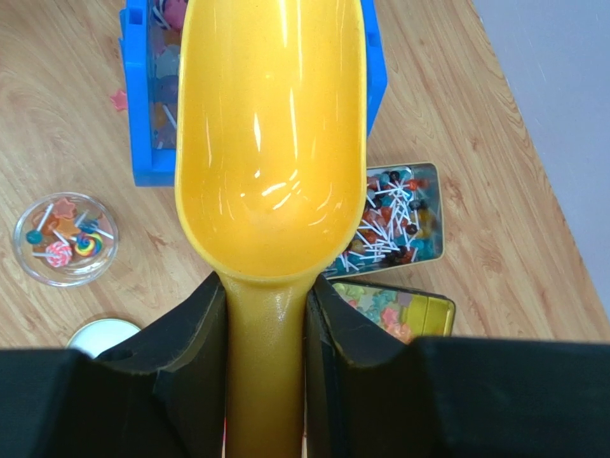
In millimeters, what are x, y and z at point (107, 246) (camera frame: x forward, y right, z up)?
(398, -201, -18)

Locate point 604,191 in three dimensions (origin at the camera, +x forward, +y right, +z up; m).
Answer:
(0.559, 0.380, 0.048)

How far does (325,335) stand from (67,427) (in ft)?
0.19

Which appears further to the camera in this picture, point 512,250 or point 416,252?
point 512,250

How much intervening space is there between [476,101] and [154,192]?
429mm

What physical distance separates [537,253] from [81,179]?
60.1cm

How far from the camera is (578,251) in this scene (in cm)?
64.1

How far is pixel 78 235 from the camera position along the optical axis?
1.266 ft

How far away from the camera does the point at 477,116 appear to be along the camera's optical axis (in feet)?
1.85

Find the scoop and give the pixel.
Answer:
(274, 143)

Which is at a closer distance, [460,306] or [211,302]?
[211,302]

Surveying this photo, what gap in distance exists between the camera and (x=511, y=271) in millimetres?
596

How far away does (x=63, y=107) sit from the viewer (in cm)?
37.8

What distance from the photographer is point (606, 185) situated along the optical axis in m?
0.55

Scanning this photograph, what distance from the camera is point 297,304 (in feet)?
0.37

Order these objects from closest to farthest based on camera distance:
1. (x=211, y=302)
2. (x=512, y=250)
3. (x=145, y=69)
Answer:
(x=211, y=302), (x=145, y=69), (x=512, y=250)

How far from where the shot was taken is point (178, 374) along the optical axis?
0.06 metres

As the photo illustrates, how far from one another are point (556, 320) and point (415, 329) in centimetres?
24.8
